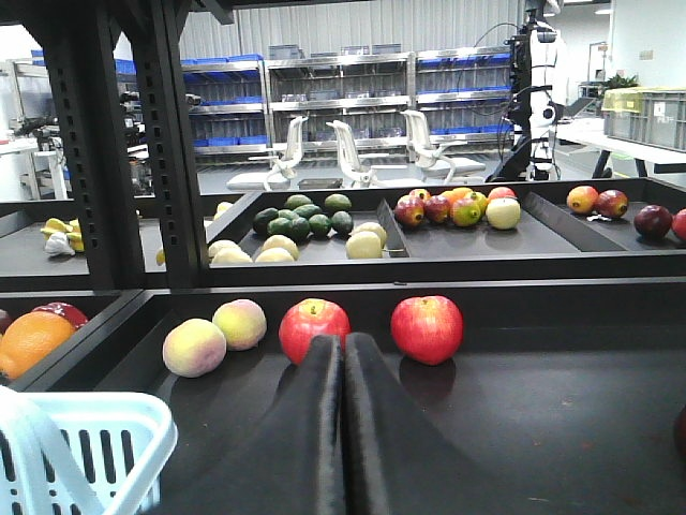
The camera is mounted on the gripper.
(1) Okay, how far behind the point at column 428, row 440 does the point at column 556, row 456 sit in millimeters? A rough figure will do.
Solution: 460 mm
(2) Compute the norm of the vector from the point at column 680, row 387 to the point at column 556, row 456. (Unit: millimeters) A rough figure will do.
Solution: 221 mm
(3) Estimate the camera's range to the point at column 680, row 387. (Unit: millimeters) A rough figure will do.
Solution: 640 mm
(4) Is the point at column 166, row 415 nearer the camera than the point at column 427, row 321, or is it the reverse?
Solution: the point at column 166, row 415
